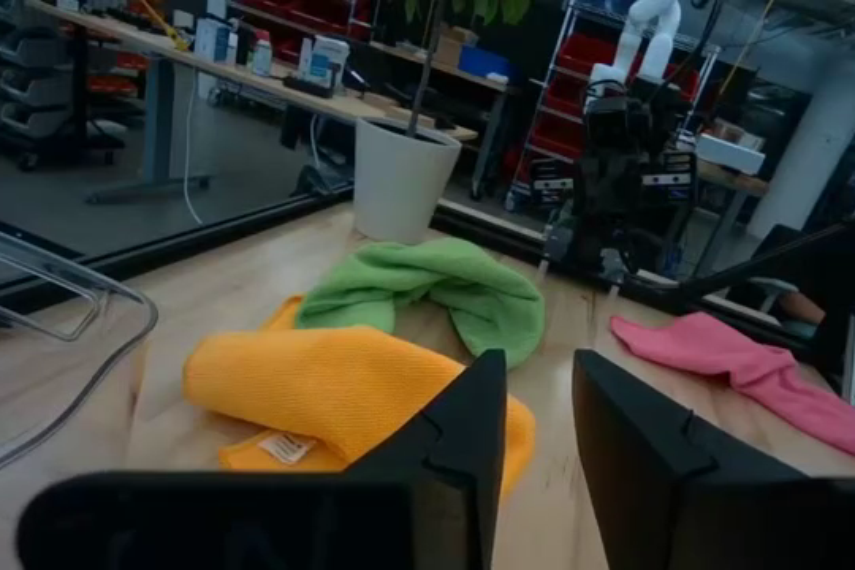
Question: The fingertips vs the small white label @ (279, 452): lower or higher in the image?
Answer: higher

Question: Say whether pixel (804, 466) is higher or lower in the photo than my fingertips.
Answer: lower

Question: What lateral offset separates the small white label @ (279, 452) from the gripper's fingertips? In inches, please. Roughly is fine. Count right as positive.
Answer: -5

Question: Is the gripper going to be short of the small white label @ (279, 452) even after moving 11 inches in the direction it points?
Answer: no

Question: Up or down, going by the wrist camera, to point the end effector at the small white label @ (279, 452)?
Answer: down

